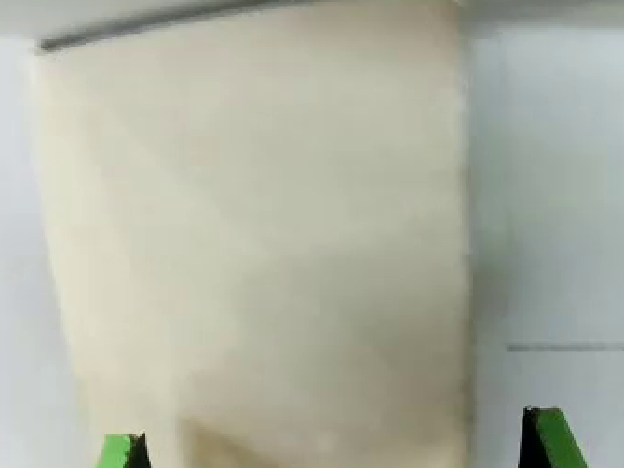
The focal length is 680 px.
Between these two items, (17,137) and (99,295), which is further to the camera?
(17,137)

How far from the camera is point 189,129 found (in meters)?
0.145

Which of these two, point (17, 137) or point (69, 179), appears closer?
point (69, 179)

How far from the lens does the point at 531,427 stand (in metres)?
0.132

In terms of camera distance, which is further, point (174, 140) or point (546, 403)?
point (546, 403)

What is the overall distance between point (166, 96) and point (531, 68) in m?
0.148

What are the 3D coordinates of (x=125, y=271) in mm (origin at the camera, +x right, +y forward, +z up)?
(-45, 160, -9)

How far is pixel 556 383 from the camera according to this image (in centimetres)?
26.0

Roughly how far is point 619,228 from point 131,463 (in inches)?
7.80

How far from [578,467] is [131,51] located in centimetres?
12.7

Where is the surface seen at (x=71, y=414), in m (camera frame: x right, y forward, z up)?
(-0.117, 0.309, -0.089)

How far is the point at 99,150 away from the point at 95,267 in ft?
0.099

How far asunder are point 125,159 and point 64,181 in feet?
0.070

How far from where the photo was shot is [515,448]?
26.7 centimetres

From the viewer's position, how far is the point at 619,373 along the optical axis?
25.4 centimetres

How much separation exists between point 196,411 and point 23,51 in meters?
0.191

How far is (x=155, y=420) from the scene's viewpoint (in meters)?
0.167

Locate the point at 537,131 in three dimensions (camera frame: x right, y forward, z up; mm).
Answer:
(84, 240, 38)

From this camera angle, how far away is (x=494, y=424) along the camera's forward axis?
0.267 m

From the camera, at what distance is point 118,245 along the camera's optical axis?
6.28 inches

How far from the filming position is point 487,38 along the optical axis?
235 mm
